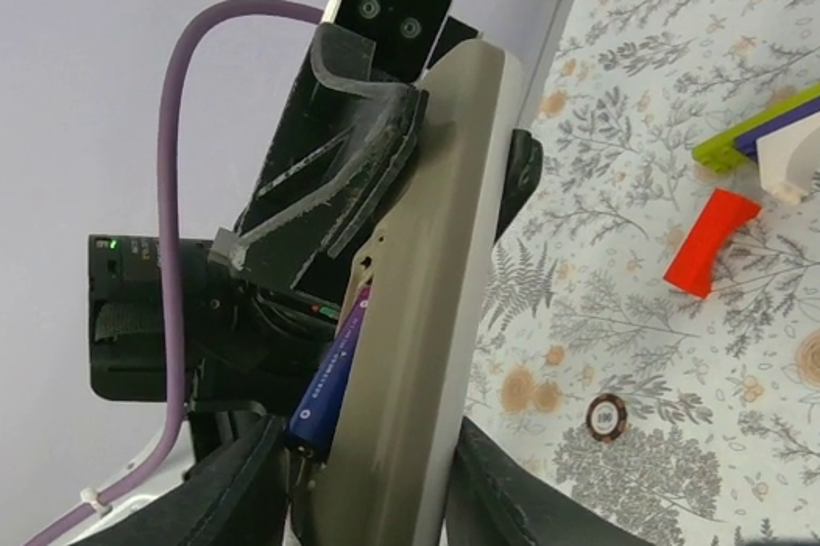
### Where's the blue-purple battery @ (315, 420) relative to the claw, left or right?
left

